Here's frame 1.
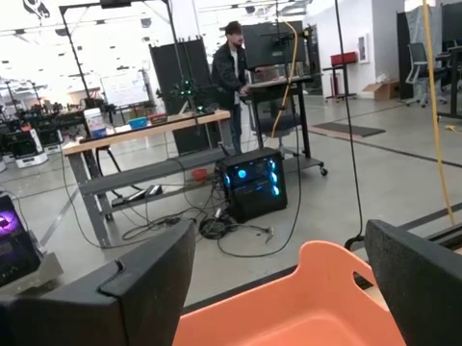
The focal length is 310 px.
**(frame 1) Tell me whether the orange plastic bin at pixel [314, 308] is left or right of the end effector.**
right

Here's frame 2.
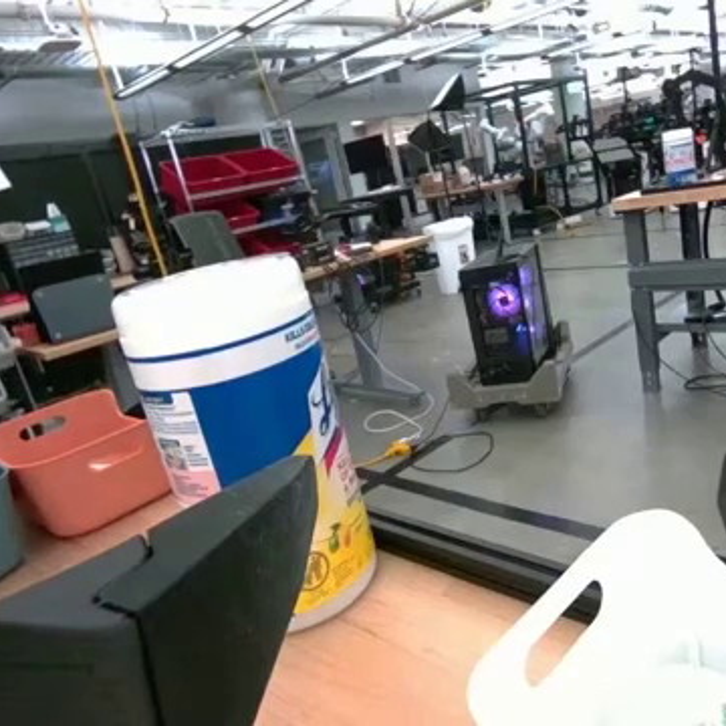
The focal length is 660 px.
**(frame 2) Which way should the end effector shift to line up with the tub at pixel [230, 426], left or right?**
left

